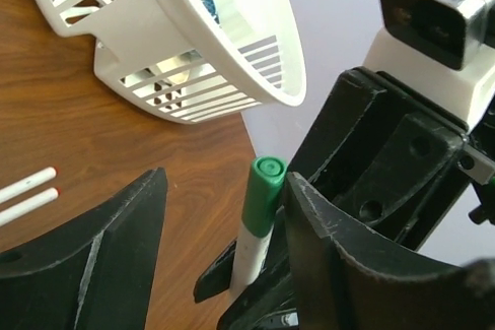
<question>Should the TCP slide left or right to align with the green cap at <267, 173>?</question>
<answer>Right</answer>
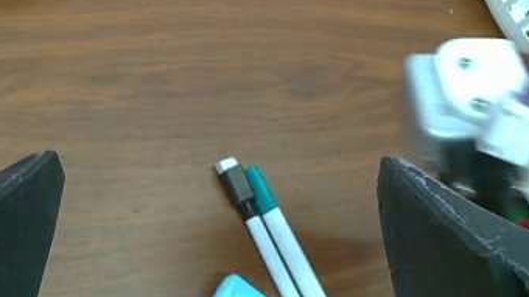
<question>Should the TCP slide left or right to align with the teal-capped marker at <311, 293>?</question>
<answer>Right</answer>
